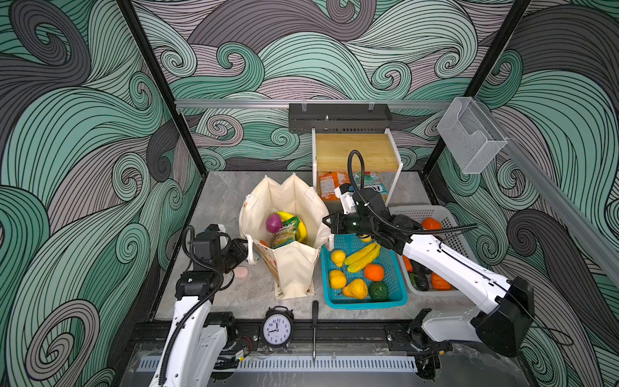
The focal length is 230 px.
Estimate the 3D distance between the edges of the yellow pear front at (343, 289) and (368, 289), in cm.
8.6
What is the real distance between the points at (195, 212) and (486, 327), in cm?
106.7
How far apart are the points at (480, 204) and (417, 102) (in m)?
0.479
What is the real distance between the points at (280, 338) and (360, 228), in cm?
43.8
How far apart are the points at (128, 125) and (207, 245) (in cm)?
50.4
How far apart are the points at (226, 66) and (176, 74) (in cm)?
19.9
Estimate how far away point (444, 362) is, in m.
0.713
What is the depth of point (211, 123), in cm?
105.7
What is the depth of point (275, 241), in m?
0.889
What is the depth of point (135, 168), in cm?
78.2
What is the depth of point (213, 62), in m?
0.853
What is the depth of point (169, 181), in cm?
97.9
